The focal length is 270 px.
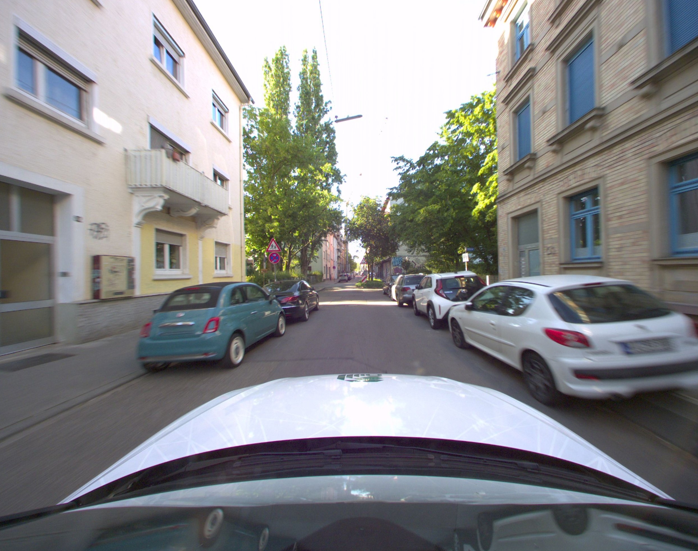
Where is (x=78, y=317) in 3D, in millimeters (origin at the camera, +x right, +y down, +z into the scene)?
(-5945, 914, 6193)

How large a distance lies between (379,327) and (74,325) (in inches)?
277

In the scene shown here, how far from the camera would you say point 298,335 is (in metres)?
6.98

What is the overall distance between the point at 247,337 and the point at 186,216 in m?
6.33

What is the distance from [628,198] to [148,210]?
462 inches

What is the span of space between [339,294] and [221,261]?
31.3ft

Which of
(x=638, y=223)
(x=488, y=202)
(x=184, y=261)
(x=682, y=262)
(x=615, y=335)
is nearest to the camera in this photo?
(x=615, y=335)

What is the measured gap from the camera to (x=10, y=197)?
17.8ft

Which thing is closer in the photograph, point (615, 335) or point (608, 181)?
point (615, 335)

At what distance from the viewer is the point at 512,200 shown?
9.76 m

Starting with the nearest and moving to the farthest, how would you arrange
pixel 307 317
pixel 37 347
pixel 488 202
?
pixel 37 347 < pixel 307 317 < pixel 488 202

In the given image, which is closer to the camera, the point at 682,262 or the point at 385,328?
the point at 682,262

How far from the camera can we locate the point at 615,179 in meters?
5.81

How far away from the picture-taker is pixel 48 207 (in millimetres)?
6129

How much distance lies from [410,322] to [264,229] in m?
12.8

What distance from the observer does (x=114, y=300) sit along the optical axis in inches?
275

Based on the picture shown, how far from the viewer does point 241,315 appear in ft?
16.9

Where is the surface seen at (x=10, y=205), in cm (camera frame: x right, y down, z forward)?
(-756, -155, 628)

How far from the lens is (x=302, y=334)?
7039mm

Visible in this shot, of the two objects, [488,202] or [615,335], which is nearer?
[615,335]

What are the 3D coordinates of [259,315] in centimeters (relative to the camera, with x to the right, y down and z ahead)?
(-189, 82, 584)

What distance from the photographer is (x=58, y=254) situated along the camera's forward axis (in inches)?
243

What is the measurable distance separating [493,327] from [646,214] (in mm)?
4279
